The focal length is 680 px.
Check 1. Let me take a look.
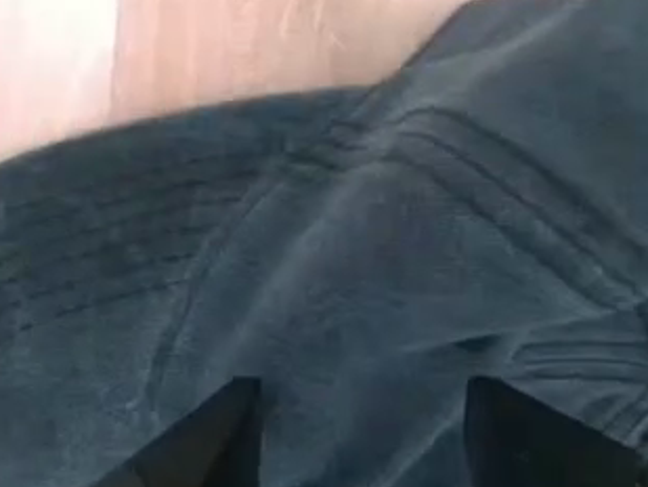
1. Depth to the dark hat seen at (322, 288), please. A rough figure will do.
13 cm
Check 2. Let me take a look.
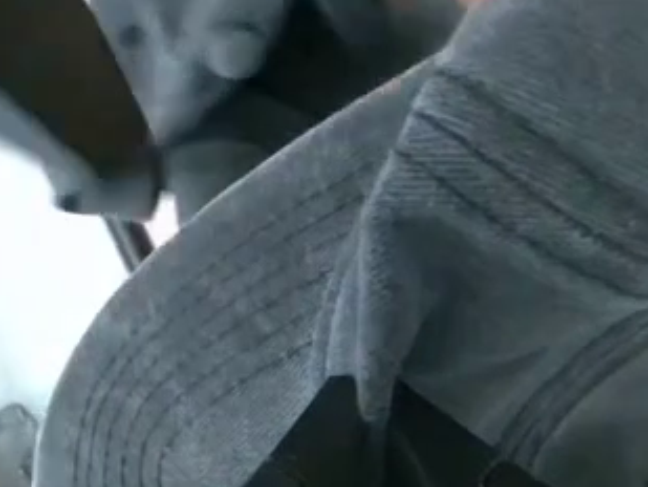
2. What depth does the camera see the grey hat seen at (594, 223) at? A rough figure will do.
10 cm
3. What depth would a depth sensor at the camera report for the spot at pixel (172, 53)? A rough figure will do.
25 cm
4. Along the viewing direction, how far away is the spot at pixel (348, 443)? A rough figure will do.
8 cm
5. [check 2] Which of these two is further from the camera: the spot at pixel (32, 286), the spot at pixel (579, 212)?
The spot at pixel (32, 286)
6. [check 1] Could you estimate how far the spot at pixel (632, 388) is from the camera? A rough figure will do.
16 cm
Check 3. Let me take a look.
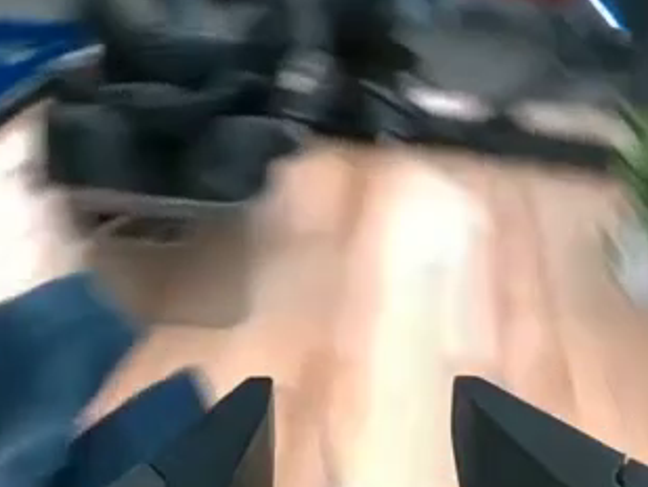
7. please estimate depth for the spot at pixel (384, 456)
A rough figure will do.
41 cm
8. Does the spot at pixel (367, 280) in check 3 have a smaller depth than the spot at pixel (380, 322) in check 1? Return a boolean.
False
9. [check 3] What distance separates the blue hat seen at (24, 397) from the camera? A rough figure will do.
23 cm
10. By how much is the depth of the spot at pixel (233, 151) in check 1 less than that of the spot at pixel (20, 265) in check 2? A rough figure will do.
223 cm
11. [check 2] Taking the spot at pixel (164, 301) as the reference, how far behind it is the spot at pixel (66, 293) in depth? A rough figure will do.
210 cm
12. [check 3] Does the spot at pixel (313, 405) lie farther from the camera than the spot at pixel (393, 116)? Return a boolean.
False
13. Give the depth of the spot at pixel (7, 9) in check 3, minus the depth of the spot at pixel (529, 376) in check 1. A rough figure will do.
331 cm
